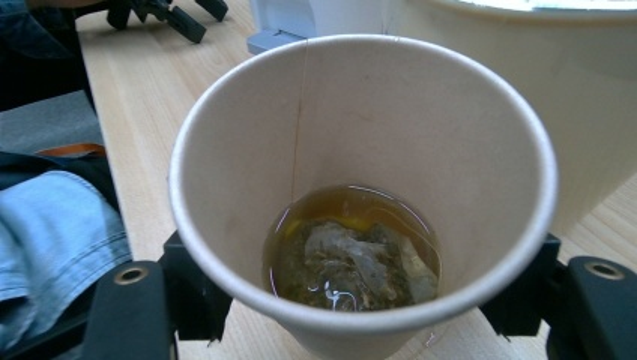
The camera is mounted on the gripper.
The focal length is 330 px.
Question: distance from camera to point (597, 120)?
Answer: 121 millimetres.

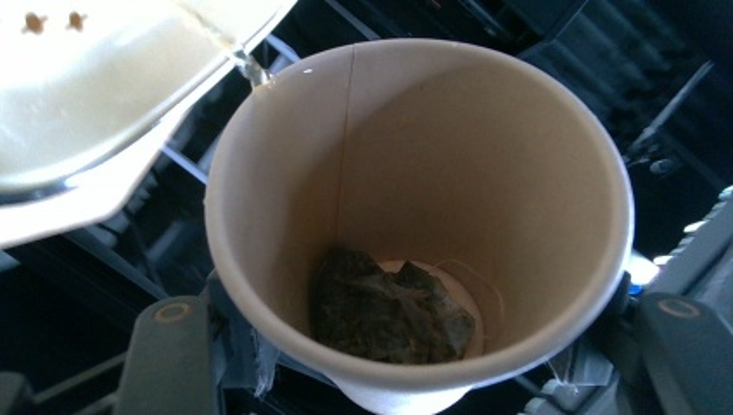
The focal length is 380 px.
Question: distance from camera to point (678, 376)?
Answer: 51 millimetres.

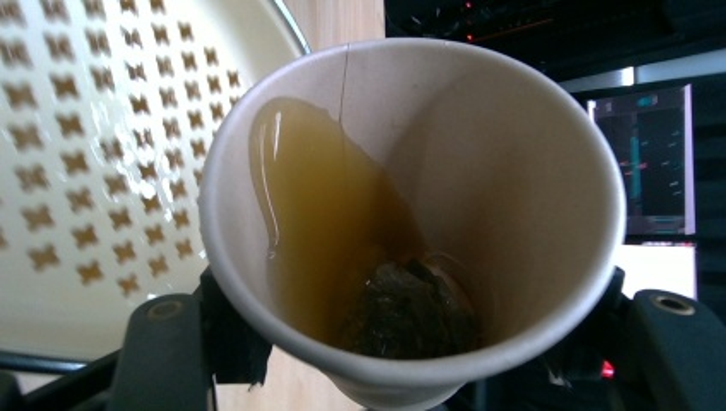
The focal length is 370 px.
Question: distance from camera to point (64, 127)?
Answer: 193 millimetres.

